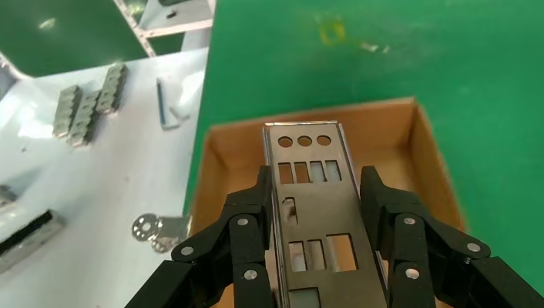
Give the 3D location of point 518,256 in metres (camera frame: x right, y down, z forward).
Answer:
(0.176, 0.073, 0.224)

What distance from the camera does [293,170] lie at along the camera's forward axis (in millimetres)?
178

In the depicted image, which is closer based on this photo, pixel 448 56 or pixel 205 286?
pixel 205 286

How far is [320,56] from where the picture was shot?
398 mm

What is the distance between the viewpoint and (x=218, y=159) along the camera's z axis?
0.31 metres

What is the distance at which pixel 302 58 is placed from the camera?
1.318 ft

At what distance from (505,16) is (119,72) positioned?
2.029 ft

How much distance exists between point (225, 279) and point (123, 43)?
1966mm

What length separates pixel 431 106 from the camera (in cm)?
32.0

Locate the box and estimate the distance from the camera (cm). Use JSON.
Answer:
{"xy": [232, 147], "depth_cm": 30.7}

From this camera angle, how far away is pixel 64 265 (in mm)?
437

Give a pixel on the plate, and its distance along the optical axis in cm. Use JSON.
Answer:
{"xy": [329, 207], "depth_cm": 16.2}

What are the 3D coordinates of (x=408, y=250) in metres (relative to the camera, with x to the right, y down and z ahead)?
(0.042, 0.030, 0.099)

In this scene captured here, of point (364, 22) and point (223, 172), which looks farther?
point (364, 22)

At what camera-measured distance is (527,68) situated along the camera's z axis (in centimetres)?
32.4

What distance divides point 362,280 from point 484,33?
356 millimetres

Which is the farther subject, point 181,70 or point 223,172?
point 181,70

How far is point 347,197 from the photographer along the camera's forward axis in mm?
166

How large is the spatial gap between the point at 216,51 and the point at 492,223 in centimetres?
36.1
